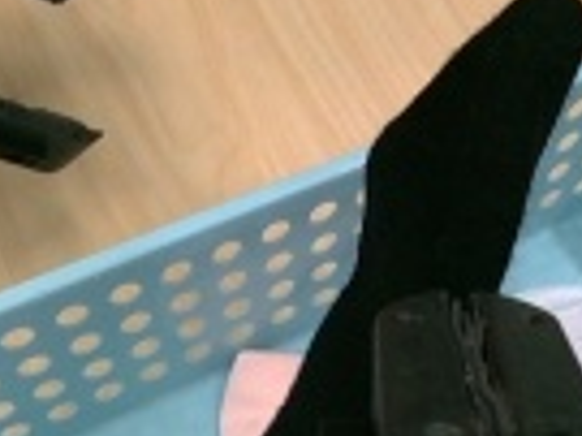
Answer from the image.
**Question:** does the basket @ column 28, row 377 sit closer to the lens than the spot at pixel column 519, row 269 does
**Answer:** yes

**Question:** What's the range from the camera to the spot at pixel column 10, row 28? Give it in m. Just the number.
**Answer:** 0.412

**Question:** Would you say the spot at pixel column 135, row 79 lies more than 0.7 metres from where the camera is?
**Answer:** no

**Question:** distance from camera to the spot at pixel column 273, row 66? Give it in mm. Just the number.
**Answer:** 399

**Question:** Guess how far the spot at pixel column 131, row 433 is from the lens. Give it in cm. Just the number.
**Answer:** 30.6

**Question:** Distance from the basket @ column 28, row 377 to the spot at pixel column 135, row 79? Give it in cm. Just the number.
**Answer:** 16.4

